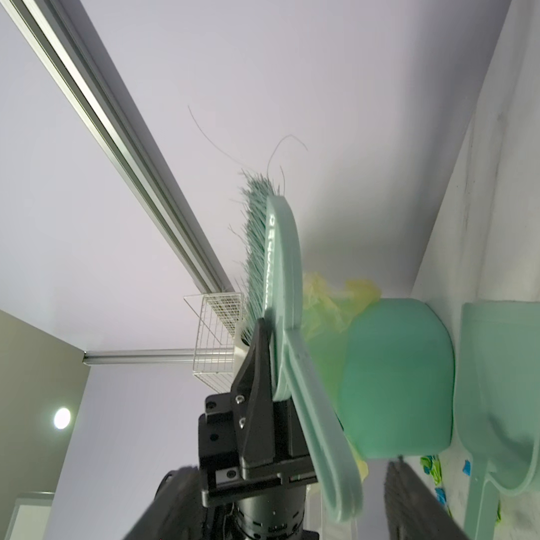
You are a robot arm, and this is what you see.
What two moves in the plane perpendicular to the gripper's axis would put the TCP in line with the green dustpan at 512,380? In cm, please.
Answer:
18.6 centimeters right and 9.9 centimeters down
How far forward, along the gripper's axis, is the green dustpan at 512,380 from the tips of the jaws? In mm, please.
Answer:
151 millimeters
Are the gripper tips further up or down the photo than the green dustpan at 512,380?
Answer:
down
